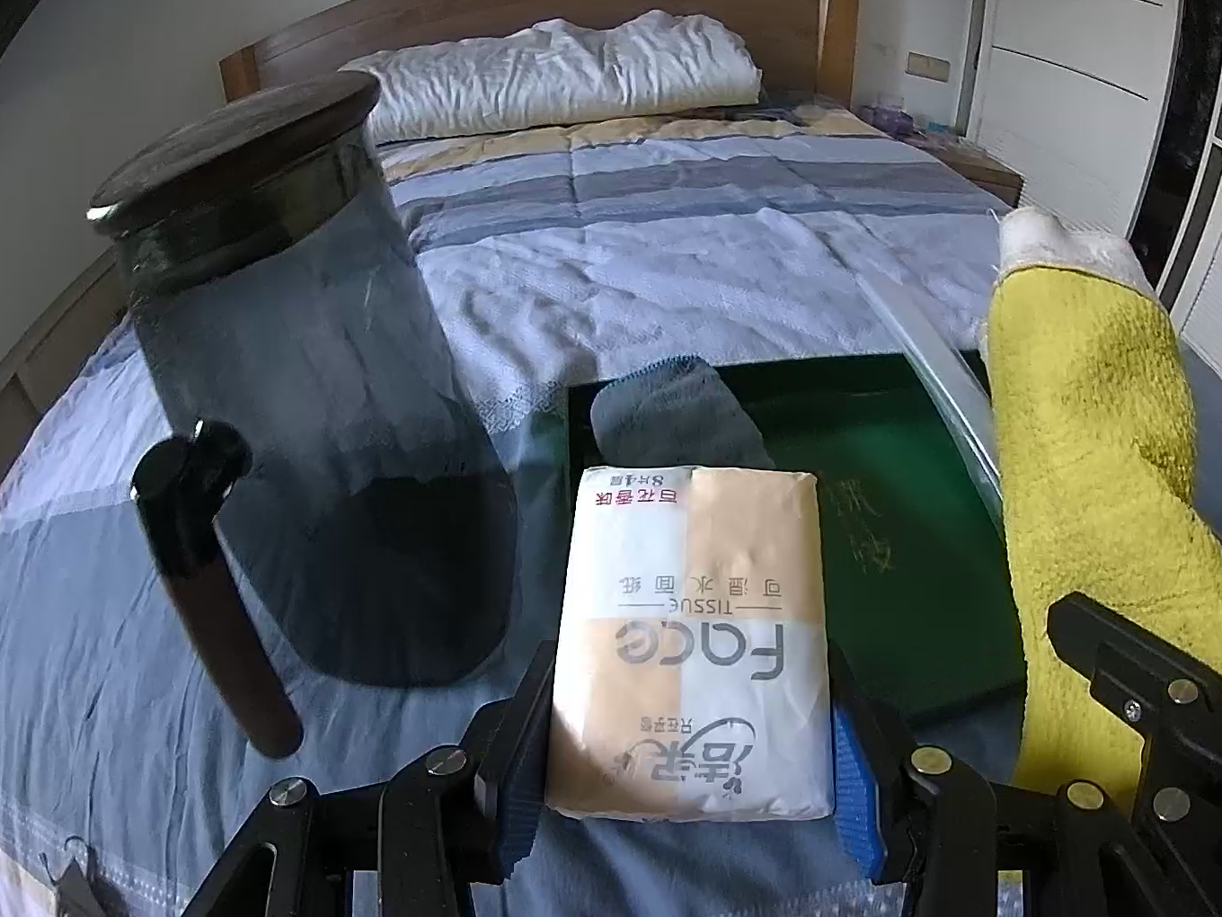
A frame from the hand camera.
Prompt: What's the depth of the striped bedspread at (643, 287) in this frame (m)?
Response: 0.441

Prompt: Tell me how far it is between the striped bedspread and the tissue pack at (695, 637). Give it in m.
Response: 0.409

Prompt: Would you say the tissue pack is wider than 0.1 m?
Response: No.

